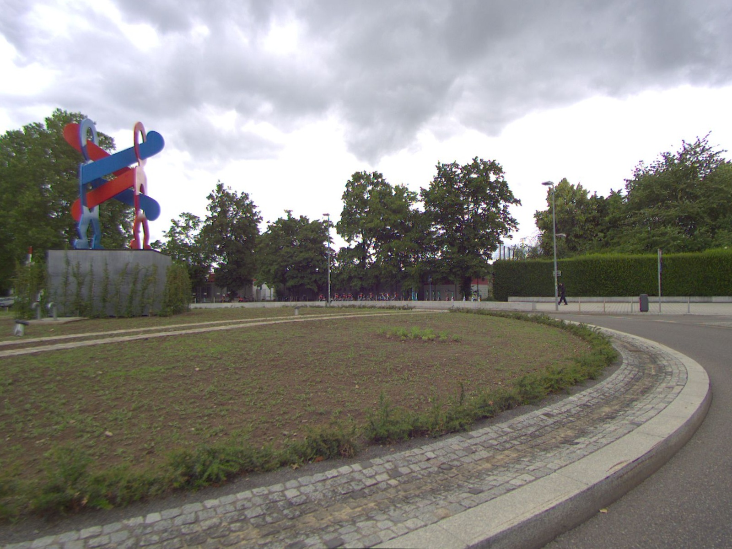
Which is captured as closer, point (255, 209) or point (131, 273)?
point (131, 273)

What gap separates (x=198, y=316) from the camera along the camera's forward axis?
14535mm

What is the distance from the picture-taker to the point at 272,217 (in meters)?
57.9

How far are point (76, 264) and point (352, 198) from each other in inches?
1502

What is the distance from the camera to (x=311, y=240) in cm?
5710

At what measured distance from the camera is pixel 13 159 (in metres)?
46.1

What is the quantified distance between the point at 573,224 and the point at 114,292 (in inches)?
1946

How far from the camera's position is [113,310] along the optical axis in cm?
1588

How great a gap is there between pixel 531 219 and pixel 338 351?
174 ft

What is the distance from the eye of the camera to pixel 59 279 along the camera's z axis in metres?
15.7

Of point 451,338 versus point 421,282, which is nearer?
point 451,338

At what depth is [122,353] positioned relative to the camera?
7449 mm

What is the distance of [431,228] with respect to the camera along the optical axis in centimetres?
4602

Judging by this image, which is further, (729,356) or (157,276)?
(157,276)

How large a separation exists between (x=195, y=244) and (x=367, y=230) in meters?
27.1

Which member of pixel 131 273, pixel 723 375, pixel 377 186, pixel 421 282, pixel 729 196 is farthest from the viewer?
pixel 421 282

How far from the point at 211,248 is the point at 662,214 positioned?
2066 inches

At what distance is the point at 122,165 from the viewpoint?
18265 millimetres

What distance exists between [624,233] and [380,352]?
45217mm

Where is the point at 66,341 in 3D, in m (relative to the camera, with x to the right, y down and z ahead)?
(-5.64, 1.23, 8.58)

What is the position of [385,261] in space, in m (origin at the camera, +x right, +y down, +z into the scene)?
(2.19, -1.34, 49.12)

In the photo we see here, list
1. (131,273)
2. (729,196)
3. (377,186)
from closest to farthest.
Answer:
(131,273)
(729,196)
(377,186)

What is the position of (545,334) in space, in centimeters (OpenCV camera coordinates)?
(508, 164, 1266)
